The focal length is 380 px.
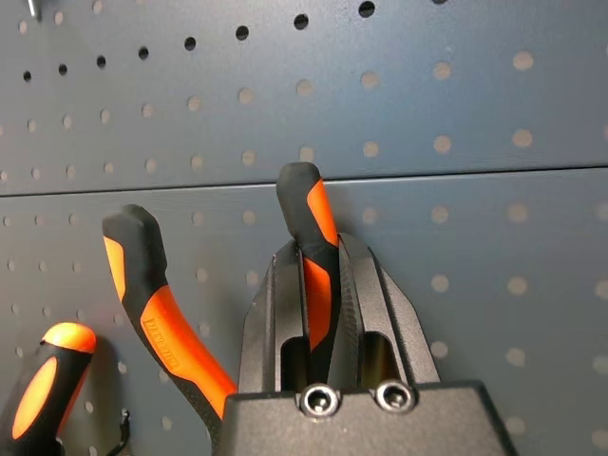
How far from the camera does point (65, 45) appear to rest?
0.21m

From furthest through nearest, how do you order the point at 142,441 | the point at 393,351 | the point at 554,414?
the point at 142,441, the point at 554,414, the point at 393,351

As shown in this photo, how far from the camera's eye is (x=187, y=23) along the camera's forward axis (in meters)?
0.18

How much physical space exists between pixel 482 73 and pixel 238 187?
11.4cm

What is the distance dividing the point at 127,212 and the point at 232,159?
2.95 inches

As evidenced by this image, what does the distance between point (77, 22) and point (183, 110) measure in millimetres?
90

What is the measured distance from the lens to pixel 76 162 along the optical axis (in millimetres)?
212

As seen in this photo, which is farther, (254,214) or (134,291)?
(254,214)

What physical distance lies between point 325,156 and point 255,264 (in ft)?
0.20

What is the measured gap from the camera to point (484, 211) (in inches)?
5.84

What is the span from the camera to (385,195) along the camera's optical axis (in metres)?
0.16

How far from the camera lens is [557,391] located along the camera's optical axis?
0.14m

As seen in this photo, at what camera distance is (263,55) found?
173mm

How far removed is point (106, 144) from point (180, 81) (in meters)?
0.06

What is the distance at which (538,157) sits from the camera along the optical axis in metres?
0.14

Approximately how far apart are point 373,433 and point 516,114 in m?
0.13

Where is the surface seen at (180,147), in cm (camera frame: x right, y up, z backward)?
(-6.0, 4.0, -18.8)

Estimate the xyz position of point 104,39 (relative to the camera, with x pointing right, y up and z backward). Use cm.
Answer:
(-10.7, 10.3, -20.2)

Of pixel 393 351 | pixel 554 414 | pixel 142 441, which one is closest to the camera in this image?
pixel 393 351

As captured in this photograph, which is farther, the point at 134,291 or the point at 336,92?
the point at 336,92

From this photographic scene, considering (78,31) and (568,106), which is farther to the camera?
(78,31)

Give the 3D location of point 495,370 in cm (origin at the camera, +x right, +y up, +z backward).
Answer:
(7.7, -5.6, -14.6)

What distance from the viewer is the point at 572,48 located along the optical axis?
0.457 feet
